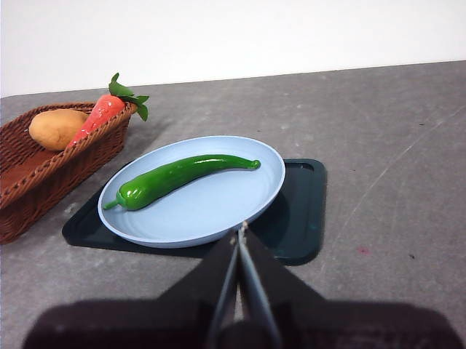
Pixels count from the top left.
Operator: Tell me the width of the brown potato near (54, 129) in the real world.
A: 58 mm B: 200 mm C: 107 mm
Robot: A
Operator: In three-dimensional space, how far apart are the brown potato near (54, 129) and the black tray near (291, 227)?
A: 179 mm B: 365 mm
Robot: B
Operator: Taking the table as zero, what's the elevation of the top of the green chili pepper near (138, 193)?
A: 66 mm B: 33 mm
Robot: B
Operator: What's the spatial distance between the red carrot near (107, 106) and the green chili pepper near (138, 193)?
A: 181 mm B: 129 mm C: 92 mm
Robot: A
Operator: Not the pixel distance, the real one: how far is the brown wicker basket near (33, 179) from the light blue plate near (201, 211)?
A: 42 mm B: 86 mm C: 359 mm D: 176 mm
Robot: D
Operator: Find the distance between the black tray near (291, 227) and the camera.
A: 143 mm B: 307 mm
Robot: B
